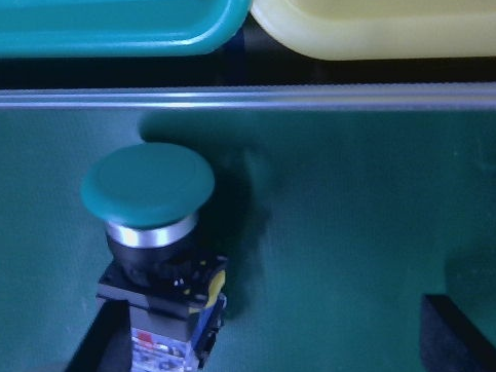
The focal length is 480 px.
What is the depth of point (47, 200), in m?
0.187
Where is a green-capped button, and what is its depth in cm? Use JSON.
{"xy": [147, 185], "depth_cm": 14.5}
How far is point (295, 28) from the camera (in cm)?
17.1
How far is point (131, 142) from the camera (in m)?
0.165
